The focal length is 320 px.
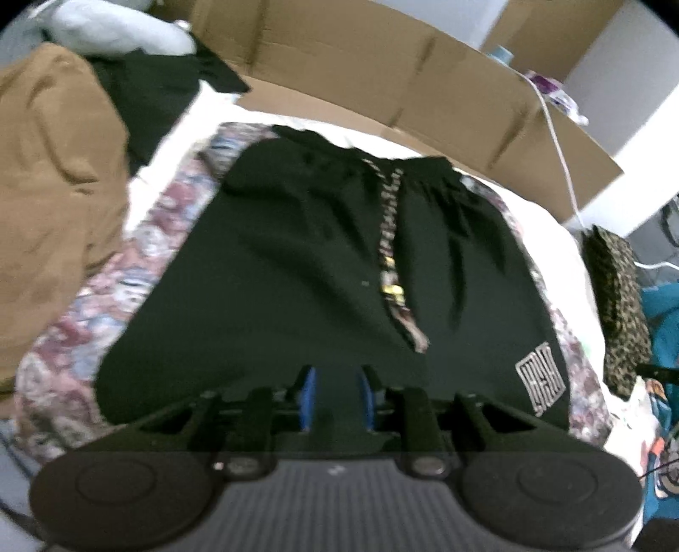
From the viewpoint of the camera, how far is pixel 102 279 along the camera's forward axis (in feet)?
0.724

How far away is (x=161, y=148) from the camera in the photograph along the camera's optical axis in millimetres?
291

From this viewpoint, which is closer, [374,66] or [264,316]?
[264,316]

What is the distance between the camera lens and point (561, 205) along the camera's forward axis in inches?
18.94

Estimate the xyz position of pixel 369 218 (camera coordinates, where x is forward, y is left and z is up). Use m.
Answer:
(0.320, -0.034, 0.080)

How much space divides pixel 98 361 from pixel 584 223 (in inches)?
30.27

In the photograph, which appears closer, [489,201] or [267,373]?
[267,373]

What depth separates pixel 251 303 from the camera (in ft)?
0.845

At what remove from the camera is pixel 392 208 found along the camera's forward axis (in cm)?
33.5

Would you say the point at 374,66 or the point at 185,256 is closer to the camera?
the point at 185,256

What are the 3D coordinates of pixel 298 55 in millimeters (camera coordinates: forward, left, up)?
(409, 64, 400)

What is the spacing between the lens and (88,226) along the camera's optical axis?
0.211 meters

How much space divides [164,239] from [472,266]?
329 millimetres

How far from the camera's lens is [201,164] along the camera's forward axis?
28.3 cm

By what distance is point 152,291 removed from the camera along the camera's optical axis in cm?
23.2

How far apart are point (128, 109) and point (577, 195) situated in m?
0.719

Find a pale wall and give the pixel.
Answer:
[627,55]

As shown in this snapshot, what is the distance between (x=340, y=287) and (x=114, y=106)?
0.329m
